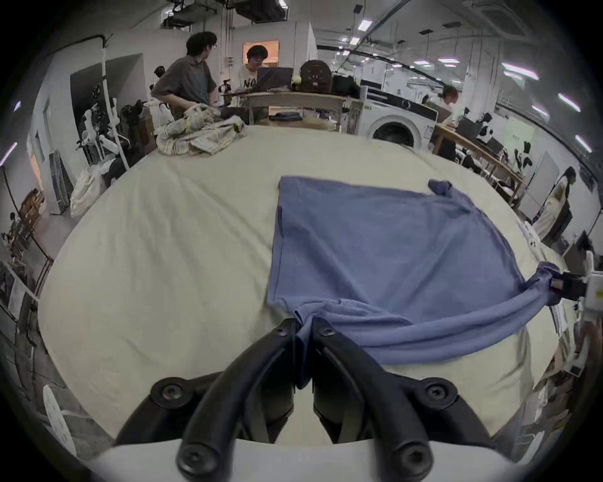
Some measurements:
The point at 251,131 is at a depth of 67.5 cm.
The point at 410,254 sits 26.0 cm from the camera.
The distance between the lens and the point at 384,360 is 14.3 cm.
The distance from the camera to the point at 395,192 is 36.9 cm.
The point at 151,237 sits 24.9 cm from the camera.
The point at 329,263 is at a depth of 24.0 cm.
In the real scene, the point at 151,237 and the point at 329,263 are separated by 31.0 cm, point to point.
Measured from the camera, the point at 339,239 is 27.2 cm away.
